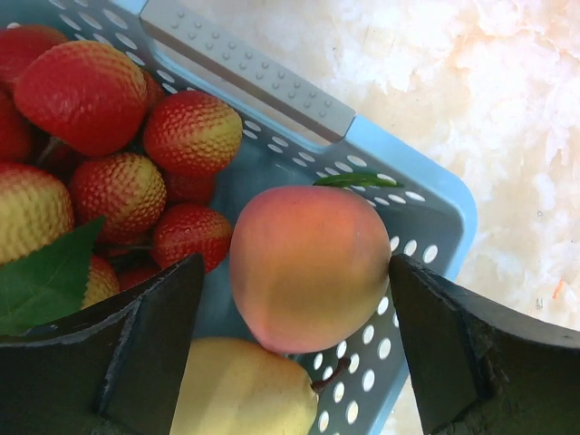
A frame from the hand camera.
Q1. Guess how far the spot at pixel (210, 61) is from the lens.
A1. 4.7 inches

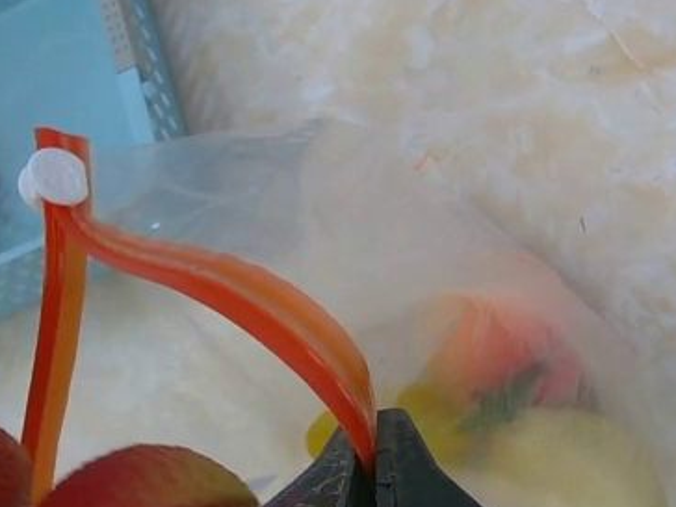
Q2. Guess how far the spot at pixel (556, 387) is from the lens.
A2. 13.4 inches

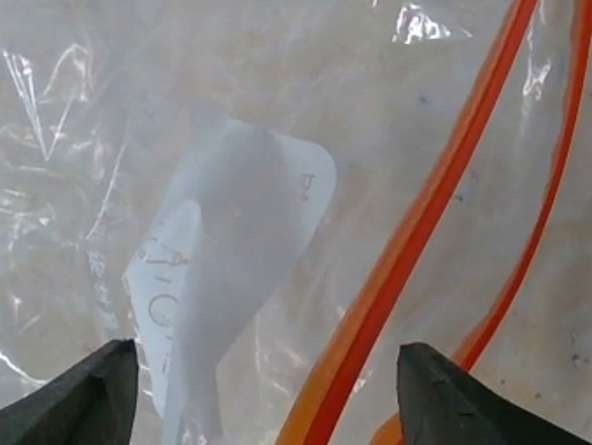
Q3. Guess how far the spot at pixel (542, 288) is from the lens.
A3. 8.0 inches

